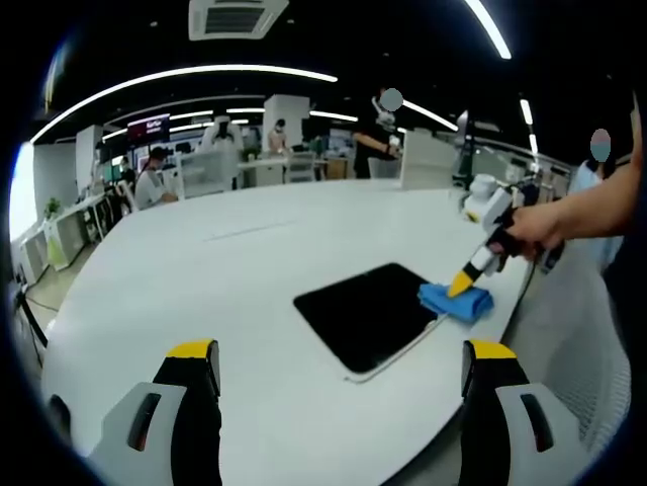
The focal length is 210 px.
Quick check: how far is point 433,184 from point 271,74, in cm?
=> 413.0 cm
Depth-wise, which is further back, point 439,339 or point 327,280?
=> Point 327,280
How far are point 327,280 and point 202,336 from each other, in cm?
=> 22.7 cm
